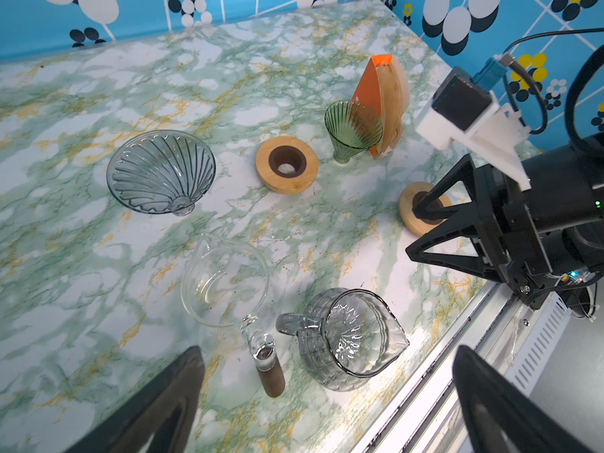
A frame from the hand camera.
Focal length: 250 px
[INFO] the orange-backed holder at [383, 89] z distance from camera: 16.7 inches
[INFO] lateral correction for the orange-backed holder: right
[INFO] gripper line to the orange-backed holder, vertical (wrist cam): up 2.6 inches
